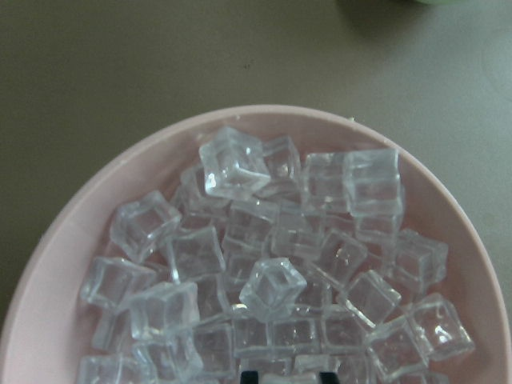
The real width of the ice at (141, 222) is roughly 31 millimetres.
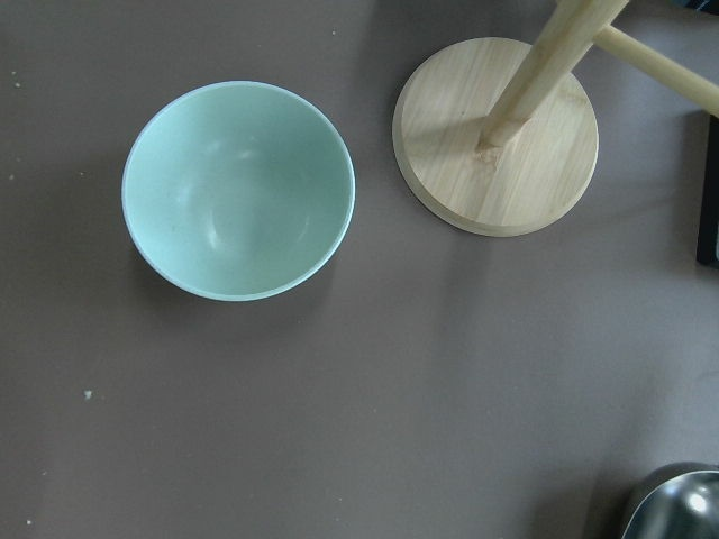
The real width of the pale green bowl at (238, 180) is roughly 133 millimetres.
